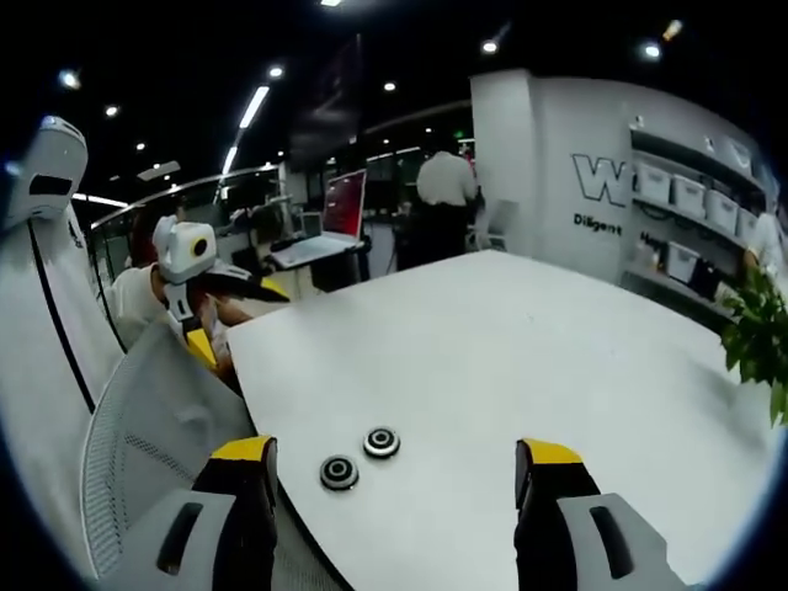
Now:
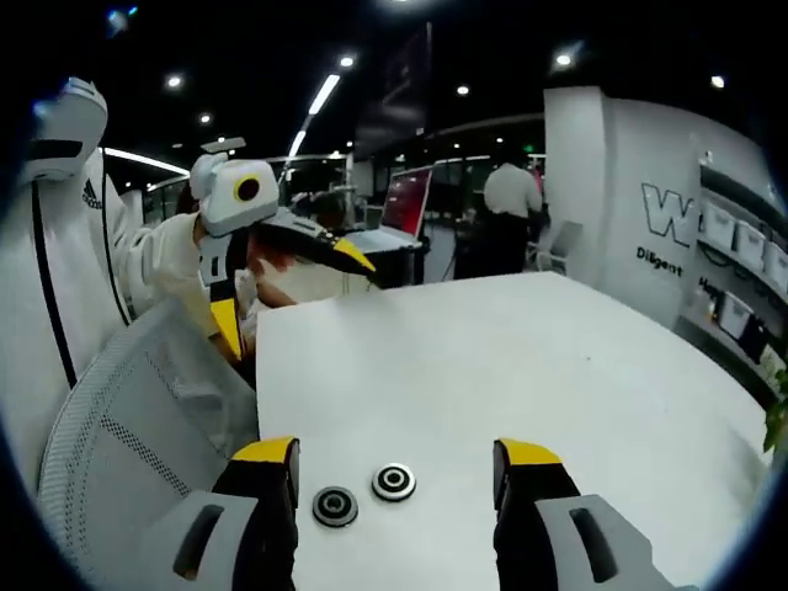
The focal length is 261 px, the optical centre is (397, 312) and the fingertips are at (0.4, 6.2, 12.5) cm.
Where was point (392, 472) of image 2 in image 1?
[378, 433]
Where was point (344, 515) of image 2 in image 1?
[347, 477]
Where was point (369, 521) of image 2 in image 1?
[367, 481]
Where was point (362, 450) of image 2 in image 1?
[348, 422]
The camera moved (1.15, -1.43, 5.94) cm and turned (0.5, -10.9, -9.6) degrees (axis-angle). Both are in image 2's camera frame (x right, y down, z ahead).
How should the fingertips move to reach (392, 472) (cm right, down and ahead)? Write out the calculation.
Same point in image 1: (378, 433)
Lens distortion: too large to triangulate
Depth ≈ 22.0 cm
Right of the camera ≈ -0.5 cm
Down from the camera ≈ 15.6 cm
Offset = (right, down, depth) - fingertips = (-0.5, 15.6, 22.0) - (0.4, 6.2, 12.5) = (-0.9, 9.4, 9.5) cm
Between the fingers? no
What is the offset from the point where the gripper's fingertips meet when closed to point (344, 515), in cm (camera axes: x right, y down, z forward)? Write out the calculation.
Same point in image 1: (347, 477)
Lens distortion: too large to triangulate
Depth ≈ 17.5 cm
Right of the camera ≈ -4.7 cm
Down from the camera ≈ 17.9 cm
Offset = (right, down, depth) - fingertips = (-4.7, 17.9, 17.5) - (0.4, 6.2, 12.5) = (-5.1, 11.7, 5.0) cm
Between the fingers? no
